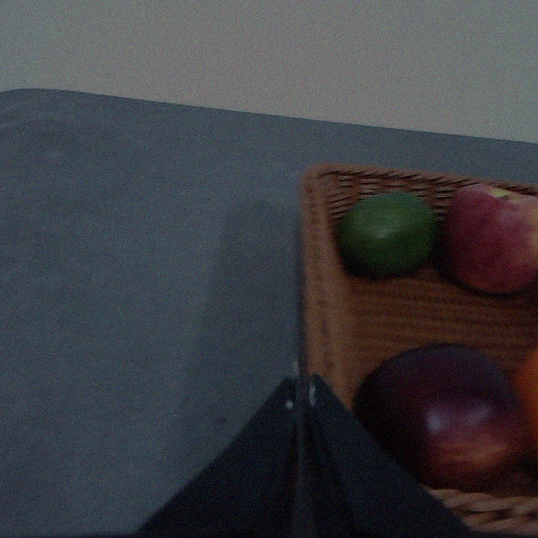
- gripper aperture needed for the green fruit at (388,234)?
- 7.0 centimeters.
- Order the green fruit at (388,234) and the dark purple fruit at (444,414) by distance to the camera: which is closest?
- The dark purple fruit.
